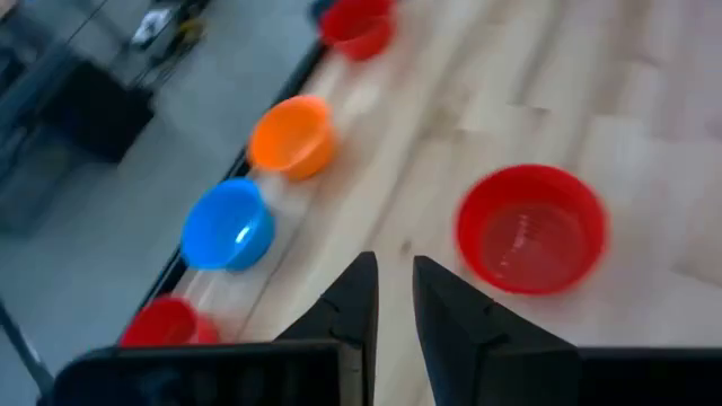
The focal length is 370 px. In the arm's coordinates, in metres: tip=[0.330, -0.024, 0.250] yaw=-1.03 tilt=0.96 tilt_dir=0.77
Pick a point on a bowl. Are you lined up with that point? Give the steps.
Bowl: pixel (530, 229)
Going straight down, the gripper lands at: (465, 379)
Offset right in the image ≈ 0.079 m
Offset up in the image ≈ 0.124 m
Image right, in the arm's axes = (cos(yaw), sin(yaw)) = (cos(-1.03), sin(-1.03)) = (0.515, -0.857)
Image up, in the arm's axes = (-sin(yaw), cos(yaw)) = (0.857, 0.515)
Move = offset right × image right + offset up × image up = 0.079 × (0.515, -0.857) + 0.124 × (0.857, 0.515) = (0.147, -0.004) m
New position = tip + move = (0.330, -0.024) + (0.147, -0.004) = (0.477, -0.028) m
Distance to move = √(0.147² + (-0.004)²) = 0.147 m
Lined up (within 0.02 m)? 0.147 ≥ 0.02, so no
